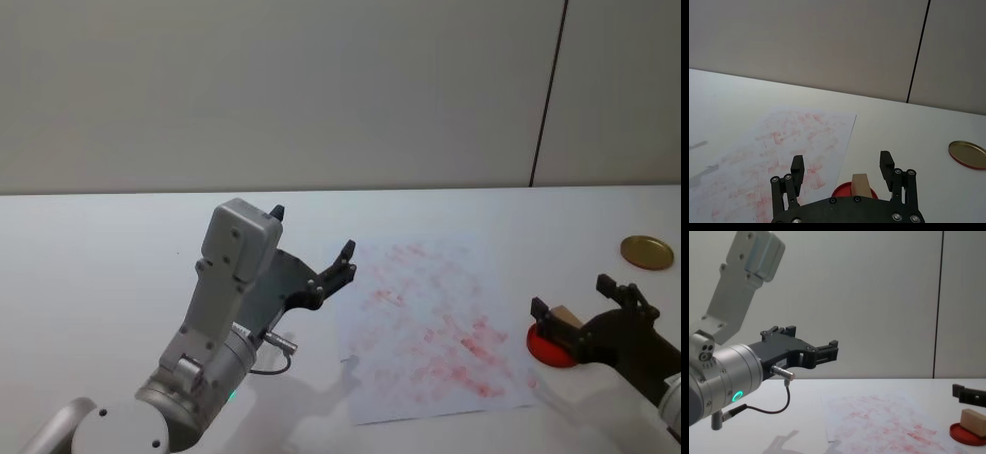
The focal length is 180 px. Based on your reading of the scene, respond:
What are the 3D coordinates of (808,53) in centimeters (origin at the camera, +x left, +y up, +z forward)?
(7.7, 16.0, 50.1)

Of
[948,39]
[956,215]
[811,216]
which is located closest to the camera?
[811,216]

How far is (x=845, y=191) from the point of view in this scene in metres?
0.253

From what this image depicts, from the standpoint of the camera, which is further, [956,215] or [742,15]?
[742,15]

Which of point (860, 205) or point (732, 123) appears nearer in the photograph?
point (860, 205)

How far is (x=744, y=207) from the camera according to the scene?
23.9 cm

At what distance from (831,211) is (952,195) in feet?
0.779

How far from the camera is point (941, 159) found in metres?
0.315

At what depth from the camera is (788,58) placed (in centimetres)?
52.9

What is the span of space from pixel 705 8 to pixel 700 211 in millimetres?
568

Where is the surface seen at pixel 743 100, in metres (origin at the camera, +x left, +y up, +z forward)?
(0.246, 0.028, 0.480)

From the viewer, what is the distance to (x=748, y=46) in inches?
21.75

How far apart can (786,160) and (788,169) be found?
22 mm

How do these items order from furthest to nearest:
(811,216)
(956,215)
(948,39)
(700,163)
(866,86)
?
(866,86) > (948,39) > (700,163) > (956,215) > (811,216)

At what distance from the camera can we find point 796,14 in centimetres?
45.5

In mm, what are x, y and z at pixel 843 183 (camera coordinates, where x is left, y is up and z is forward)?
(-10, -102, 259)

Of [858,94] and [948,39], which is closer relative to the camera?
[948,39]

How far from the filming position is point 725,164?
0.298 metres

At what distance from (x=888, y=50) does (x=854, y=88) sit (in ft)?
0.445

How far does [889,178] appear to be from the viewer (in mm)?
153

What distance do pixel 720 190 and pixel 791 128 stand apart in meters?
0.163

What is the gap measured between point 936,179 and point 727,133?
38.8cm

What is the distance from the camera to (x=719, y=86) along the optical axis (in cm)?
55.5
